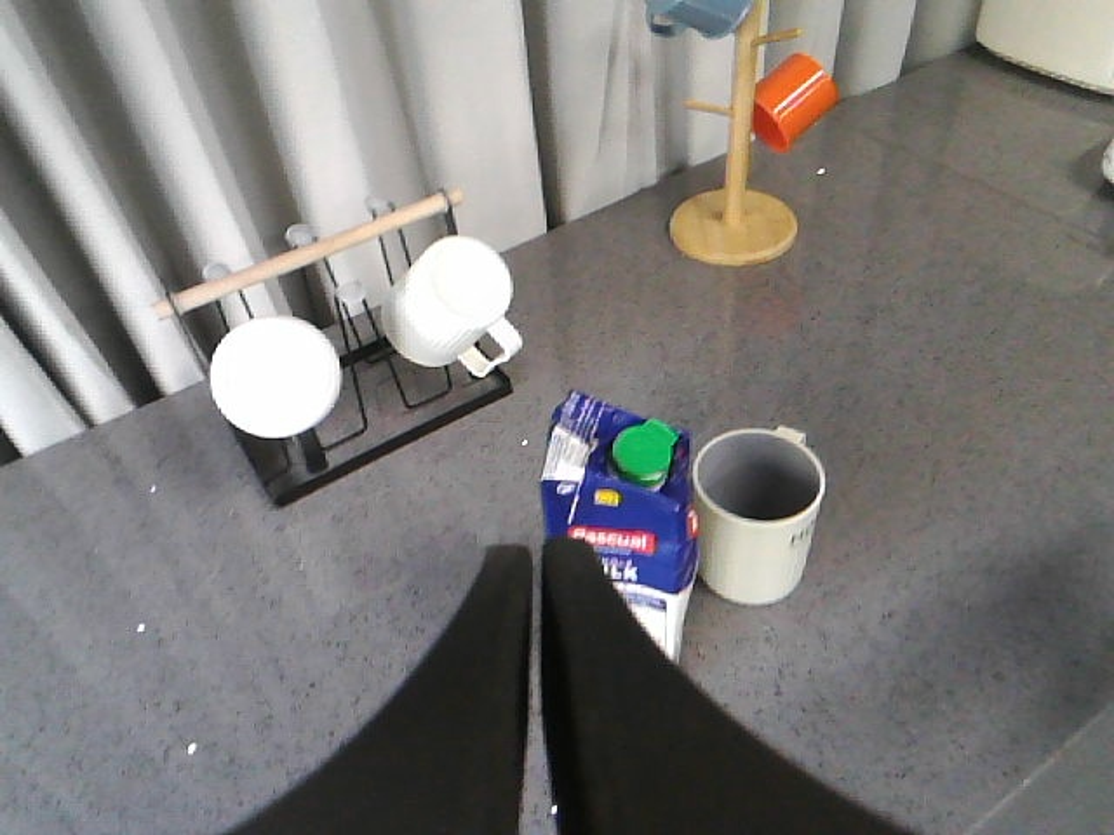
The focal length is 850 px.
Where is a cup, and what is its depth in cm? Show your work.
Position in the image: (759, 479)
Edges: (756, 428), (765, 602)
Size in pixels = √((765 − 756)² + (602 − 428)²) = 174 px
Physical size ≈ 11.8 cm
Depth = focal length × physical size ÷ size in pixels = 850 × 11.8 ÷ 174 = 57.6 cm
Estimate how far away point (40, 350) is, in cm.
72.8
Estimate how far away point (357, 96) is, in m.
0.737
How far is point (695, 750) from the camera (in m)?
0.068
